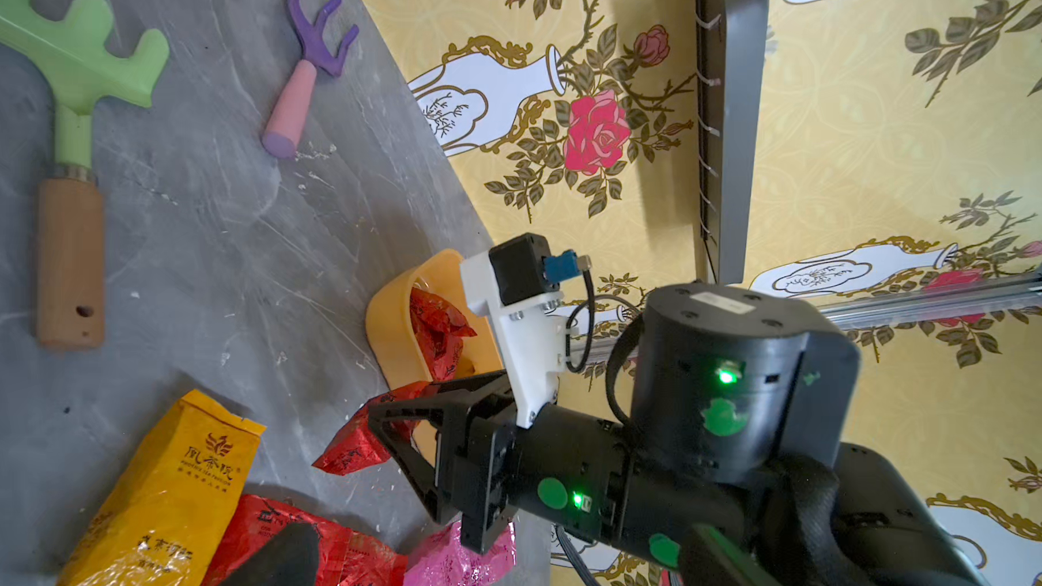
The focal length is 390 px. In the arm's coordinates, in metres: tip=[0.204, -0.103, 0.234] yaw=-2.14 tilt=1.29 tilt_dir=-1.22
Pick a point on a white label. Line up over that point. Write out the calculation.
White label: at (709, 298)
Spot straight below the gripper: (60, 525)
Offset right in the picture ≈ 0.067 m
Offset up in the picture ≈ 0.081 m
Picture right, in the arm's axes = (cos(yaw), sin(yaw)) = (cos(-2.14), sin(-2.14)) = (-0.539, -0.842)
Picture up, in the arm's axes = (-sin(yaw), cos(yaw)) = (0.842, -0.539)
Move = offset right × picture right + offset up × picture up = 0.067 × (-0.539, -0.842) + 0.081 × (0.842, -0.539) = (0.032, -0.100) m
Target = tip + move = (0.204, -0.103) + (0.032, -0.100) = (0.236, -0.203) m
Length of the move = √(0.032² + (-0.100)²) = 0.105 m
Lined up before the move (within 0.02 m)? 0.105 ≥ 0.02, so no
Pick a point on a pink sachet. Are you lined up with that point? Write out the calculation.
Pink sachet: at (448, 574)
Spot straight below the gripper: (60, 525)
Offset right in the picture ≈ 0.294 m
Offset up in the picture ≈ -0.054 m
Picture right, in the arm's axes = (cos(yaw), sin(yaw)) = (cos(-2.14), sin(-2.14)) = (-0.539, -0.842)
Picture up, in the arm's axes = (-sin(yaw), cos(yaw)) = (0.842, -0.539)
Move = offset right × picture right + offset up × picture up = 0.294 × (-0.539, -0.842) + (-0.054) × (0.842, -0.539) = (-0.204, -0.218) m
Target = tip + move = (0.204, -0.103) + (-0.204, -0.218) = (0.000, -0.321) m
Length of the move = √((-0.204)² + (-0.218)²) = 0.299 m
Lined up (within 0.02 m)? 0.299 ≥ 0.02, so no
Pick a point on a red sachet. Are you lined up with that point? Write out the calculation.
Red sachet: at (356, 449)
Spot straight below the gripper: (60, 525)
Offset right in the picture ≈ 0.109 m
Offset up in the picture ≈ 0.041 m
Picture right, in the arm's axes = (cos(yaw), sin(yaw)) = (cos(-2.14), sin(-2.14)) = (-0.539, -0.842)
Picture up, in the arm's axes = (-sin(yaw), cos(yaw)) = (0.842, -0.539)
Move = offset right × picture right + offset up × picture up = 0.109 × (-0.539, -0.842) + 0.041 × (0.842, -0.539) = (-0.024, -0.114) m
Target = tip + move = (0.204, -0.103) + (-0.024, -0.114) = (0.180, -0.217) m
Length of the move = √((-0.024)² + (-0.114)²) = 0.116 m
Lined up (within 0.02 m)? 0.116 ≥ 0.02, so no
